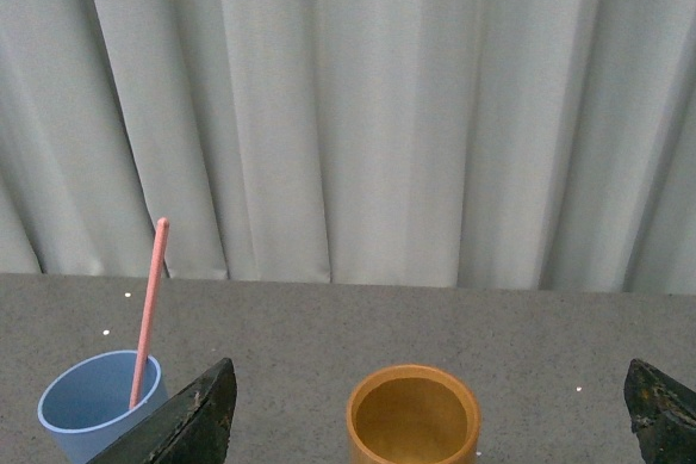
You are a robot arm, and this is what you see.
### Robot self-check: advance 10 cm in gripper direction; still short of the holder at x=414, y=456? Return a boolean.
true

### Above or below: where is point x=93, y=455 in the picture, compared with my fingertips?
In the picture, point x=93, y=455 is below the fingertips.

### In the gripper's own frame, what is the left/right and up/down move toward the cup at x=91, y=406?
Roughly 23.8 cm to the left and 21.2 cm down.

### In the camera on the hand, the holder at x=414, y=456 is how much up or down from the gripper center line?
Should be 22.6 cm down.

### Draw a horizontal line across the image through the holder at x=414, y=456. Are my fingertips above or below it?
The fingertips appear above the holder at x=414, y=456 in the image.

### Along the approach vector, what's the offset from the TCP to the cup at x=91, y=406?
The cup at x=91, y=406: 18.8 cm.

